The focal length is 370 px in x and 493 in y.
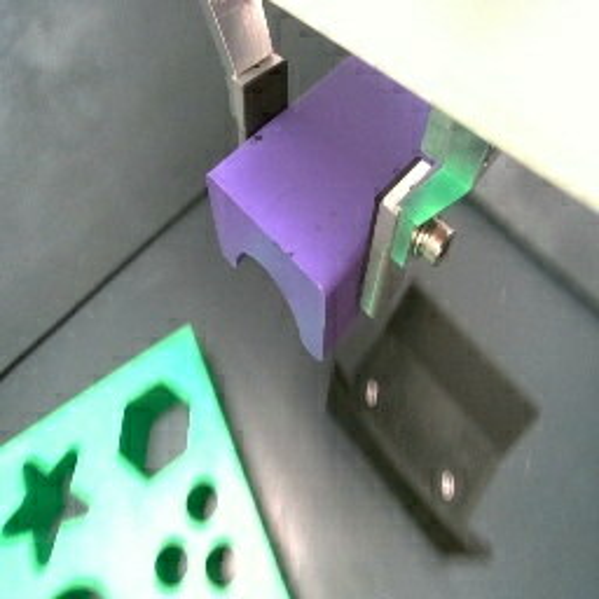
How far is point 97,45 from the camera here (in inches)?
12.43

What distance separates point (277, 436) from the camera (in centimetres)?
30.1

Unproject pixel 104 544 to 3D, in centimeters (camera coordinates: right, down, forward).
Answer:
(-12.0, 11.5, 23.0)

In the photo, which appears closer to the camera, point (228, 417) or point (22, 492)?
point (22, 492)

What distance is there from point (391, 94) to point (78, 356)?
30.7cm

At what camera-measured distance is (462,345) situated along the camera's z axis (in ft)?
0.952

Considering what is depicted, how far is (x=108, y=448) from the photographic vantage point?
251 mm

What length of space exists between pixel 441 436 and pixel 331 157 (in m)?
0.214

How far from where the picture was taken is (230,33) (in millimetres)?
142

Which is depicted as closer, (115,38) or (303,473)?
(303,473)

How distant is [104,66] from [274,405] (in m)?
0.269

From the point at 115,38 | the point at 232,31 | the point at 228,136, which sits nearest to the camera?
the point at 232,31

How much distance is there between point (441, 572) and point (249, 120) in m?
0.265

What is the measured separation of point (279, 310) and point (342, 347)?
6.3cm

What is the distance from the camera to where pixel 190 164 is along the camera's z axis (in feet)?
1.215

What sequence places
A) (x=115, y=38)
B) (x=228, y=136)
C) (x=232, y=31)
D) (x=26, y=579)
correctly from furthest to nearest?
(x=228, y=136)
(x=115, y=38)
(x=26, y=579)
(x=232, y=31)

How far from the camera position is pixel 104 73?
32.1 centimetres

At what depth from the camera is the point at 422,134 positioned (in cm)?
15.7

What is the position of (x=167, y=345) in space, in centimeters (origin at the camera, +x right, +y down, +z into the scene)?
(-9.5, 2.5, 27.7)

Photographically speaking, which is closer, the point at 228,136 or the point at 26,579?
the point at 26,579

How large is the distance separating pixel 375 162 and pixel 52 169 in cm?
29.4

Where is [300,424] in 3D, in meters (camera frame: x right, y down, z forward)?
(0.007, 0.076, 0.304)

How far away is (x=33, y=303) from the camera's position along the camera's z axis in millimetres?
320
